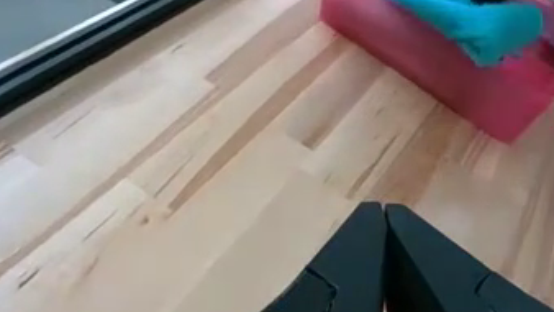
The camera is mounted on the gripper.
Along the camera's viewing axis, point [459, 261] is 0.07 m out.
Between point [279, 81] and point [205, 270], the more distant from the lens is point [279, 81].
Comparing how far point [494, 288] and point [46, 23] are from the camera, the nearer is point [494, 288].
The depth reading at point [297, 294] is 0.07 m.
